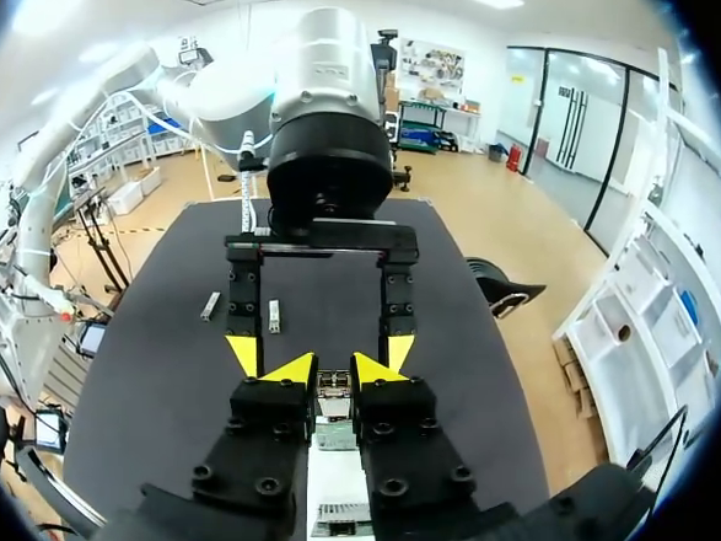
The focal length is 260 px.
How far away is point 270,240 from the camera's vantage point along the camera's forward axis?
6.44 inches

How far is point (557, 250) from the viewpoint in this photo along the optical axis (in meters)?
1.929

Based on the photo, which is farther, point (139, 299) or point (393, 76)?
point (393, 76)

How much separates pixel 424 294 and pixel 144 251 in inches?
85.90

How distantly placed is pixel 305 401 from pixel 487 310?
406 millimetres

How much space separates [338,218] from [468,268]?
1.293 feet

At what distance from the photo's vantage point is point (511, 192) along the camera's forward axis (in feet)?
9.017

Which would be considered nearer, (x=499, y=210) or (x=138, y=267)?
(x=138, y=267)

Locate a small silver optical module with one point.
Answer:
(334, 389)

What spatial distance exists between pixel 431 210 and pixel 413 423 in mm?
617

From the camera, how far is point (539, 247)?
1.928 m

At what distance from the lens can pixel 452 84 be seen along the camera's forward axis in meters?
3.183

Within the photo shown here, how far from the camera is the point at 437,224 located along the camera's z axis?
0.591 metres

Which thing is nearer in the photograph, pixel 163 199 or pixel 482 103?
pixel 163 199

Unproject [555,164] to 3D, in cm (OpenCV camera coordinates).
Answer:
(293.6, -152.6, 279.3)

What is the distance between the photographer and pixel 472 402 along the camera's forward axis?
286mm

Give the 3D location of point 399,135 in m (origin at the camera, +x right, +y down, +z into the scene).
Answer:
(0.569, -1.857, 3.228)

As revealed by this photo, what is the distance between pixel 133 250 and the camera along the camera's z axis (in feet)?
5.117
